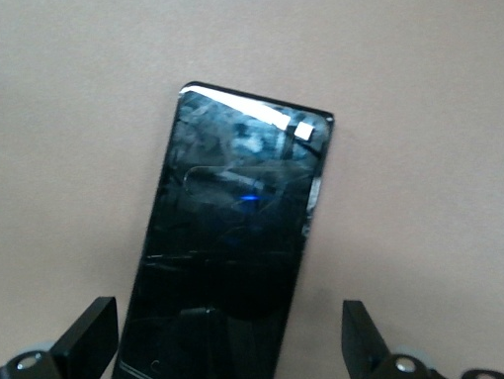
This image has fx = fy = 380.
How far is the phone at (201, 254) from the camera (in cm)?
17.2
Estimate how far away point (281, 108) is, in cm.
17.2
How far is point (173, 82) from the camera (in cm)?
18.4
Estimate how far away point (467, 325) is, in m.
0.18
